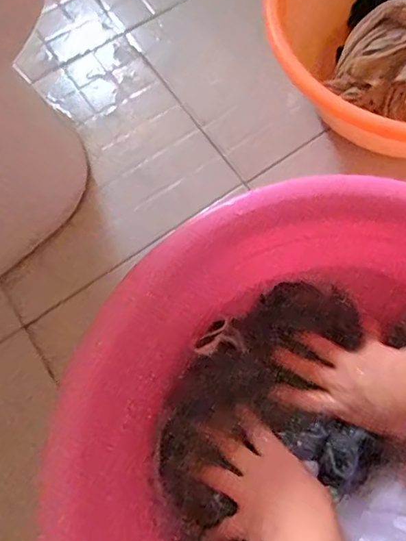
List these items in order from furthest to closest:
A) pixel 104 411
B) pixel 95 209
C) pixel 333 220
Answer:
pixel 95 209, pixel 104 411, pixel 333 220

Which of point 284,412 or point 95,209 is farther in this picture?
point 95,209

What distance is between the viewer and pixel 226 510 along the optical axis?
49.1cm

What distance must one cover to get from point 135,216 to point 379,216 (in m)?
0.303

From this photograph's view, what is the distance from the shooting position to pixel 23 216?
625mm

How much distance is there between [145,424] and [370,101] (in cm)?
44.3

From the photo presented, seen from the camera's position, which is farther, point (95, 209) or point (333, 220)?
point (95, 209)

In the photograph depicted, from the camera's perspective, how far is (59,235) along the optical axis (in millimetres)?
660

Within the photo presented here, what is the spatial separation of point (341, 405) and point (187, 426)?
15.2 centimetres

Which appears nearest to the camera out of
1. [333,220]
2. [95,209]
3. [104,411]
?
[333,220]

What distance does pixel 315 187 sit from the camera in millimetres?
458

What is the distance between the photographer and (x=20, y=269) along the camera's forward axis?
0.660m

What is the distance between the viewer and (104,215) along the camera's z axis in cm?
65.2

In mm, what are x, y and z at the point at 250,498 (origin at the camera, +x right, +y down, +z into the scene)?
(46, 199, 485)

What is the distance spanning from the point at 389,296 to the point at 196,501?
0.264 meters

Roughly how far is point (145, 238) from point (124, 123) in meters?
0.174

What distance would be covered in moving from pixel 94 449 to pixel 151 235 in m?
0.239

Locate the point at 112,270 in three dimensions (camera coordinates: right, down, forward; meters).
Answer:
(-0.102, -0.004, 0.641)

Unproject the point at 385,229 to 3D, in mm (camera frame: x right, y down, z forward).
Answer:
(172, -39, 470)

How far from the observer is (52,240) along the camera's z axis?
0.659 meters

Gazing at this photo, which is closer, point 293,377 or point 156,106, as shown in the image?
point 293,377

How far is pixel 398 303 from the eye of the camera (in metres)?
0.519

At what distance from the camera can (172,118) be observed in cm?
69.4
